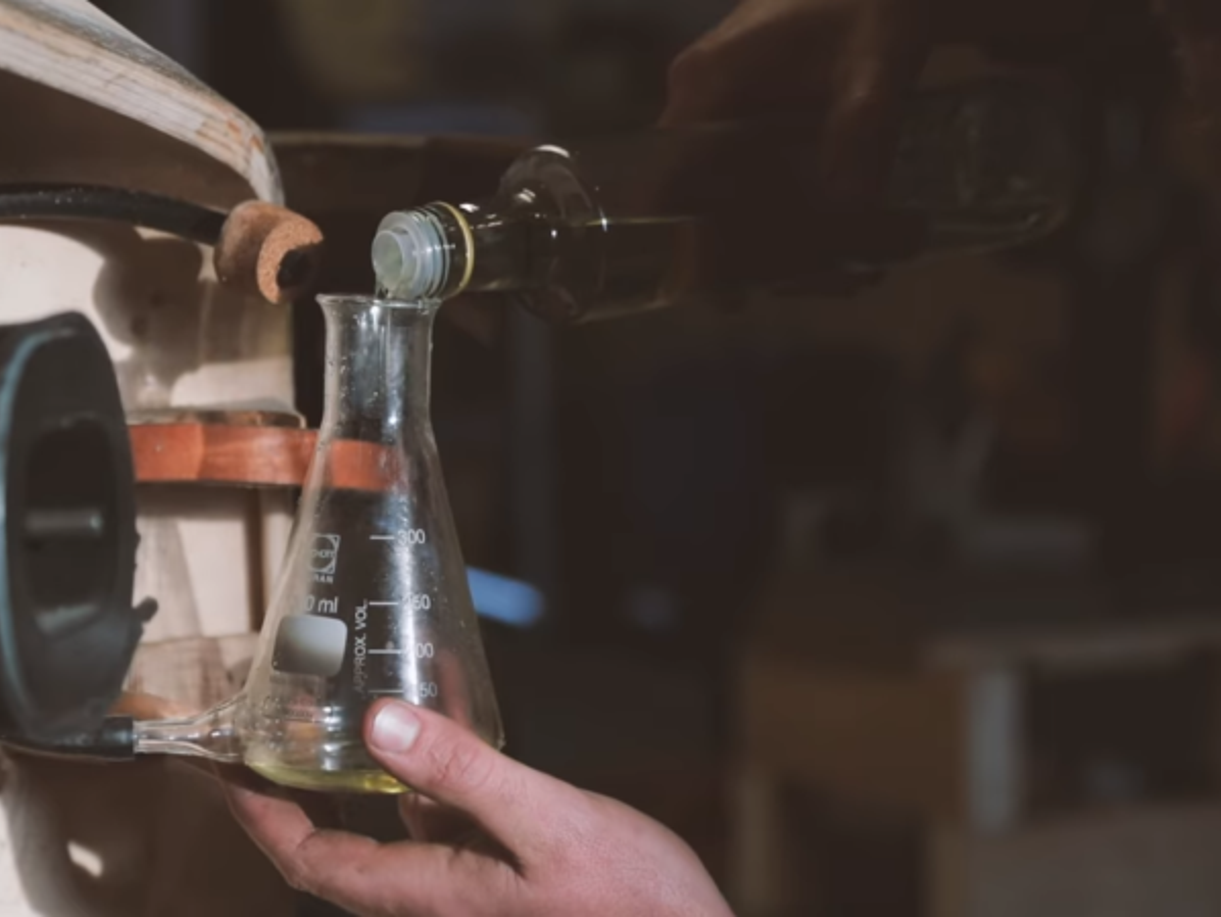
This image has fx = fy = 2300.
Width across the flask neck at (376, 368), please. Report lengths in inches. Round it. Around 1 inch across.
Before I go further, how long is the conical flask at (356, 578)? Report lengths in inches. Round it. My estimate is 6 inches.
